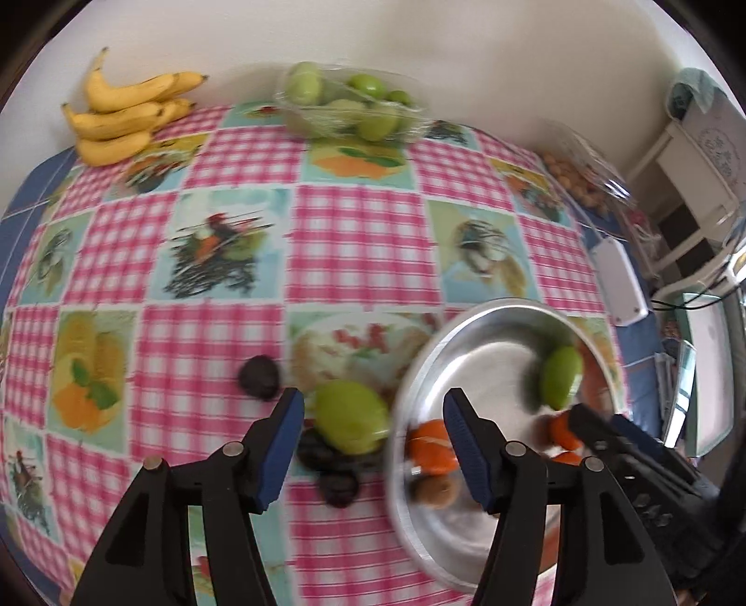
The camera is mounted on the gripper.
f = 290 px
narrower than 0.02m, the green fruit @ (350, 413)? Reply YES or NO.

NO.

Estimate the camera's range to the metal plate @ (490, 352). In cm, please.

22.0cm.

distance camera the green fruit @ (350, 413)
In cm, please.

15.0cm.

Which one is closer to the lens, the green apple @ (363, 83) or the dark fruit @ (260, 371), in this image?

The dark fruit.

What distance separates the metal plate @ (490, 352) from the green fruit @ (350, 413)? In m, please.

0.131m.

